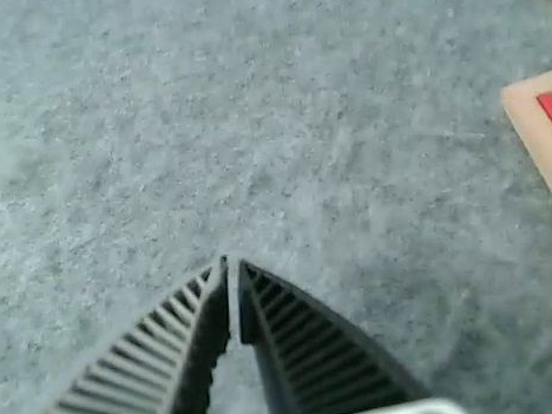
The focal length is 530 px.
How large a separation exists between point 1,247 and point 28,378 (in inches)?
2.89

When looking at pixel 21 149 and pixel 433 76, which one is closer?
pixel 433 76

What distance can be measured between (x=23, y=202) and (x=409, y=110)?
0.647 ft

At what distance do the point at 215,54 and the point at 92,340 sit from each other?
0.521 ft

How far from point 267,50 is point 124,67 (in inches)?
3.51

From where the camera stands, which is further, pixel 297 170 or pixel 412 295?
pixel 297 170

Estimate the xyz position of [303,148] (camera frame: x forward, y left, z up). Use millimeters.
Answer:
(236, -12, 26)

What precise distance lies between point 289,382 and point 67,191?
0.693 ft

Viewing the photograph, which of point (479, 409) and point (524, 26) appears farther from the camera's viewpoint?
point (524, 26)

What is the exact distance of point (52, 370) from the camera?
0.717 ft

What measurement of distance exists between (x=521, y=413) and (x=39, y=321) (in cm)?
18.9

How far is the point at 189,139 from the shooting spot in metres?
0.261

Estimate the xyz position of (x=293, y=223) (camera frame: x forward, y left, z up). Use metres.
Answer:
(0.217, -0.007, -0.007)

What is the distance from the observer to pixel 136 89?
0.966ft

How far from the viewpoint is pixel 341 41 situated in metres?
0.264

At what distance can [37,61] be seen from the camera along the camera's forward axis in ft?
1.117

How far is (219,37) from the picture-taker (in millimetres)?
296

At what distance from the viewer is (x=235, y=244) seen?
221 mm

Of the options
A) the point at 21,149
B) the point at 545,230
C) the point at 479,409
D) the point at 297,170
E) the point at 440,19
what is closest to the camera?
the point at 479,409

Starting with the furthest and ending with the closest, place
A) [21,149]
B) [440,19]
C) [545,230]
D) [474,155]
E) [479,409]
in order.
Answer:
1. [21,149]
2. [440,19]
3. [474,155]
4. [545,230]
5. [479,409]

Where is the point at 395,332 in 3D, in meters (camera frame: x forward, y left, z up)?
(0.183, -0.041, -0.042)

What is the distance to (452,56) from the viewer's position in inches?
9.38

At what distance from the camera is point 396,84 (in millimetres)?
239
